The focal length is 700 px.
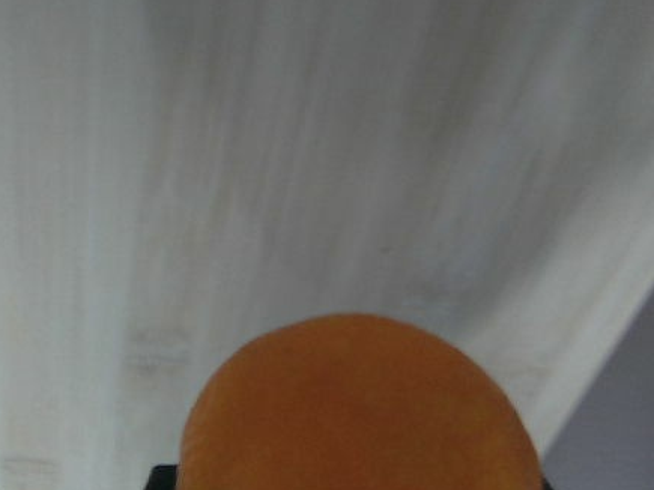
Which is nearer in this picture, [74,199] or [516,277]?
[74,199]

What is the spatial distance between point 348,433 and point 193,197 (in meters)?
0.081

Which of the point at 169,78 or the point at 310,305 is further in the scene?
the point at 310,305

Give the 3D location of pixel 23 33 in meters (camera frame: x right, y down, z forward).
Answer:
(-0.066, -0.046, 0.148)

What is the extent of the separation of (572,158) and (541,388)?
0.088 metres

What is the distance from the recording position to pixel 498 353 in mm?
221

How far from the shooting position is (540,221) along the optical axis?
0.626 ft

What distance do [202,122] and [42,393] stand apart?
0.107 meters

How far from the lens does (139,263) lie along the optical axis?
0.611ft

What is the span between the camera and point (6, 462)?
0.756ft

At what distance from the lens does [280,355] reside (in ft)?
0.435

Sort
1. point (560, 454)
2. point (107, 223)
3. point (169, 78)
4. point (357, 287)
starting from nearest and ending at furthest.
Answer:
point (169, 78), point (107, 223), point (357, 287), point (560, 454)

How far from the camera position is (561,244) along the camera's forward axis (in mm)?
196

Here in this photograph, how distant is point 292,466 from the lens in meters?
0.114

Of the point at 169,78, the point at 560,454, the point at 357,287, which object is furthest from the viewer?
the point at 560,454

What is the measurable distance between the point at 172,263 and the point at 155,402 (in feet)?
0.185

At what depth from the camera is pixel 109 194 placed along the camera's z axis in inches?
6.80

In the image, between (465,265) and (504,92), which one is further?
(465,265)

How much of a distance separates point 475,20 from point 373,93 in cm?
2.7

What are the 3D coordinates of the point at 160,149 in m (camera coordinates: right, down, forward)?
(-0.040, -0.023, 0.167)

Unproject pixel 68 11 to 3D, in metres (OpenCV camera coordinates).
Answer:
(-0.055, -0.050, 0.147)

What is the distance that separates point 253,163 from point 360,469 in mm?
84

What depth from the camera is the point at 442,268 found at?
197mm
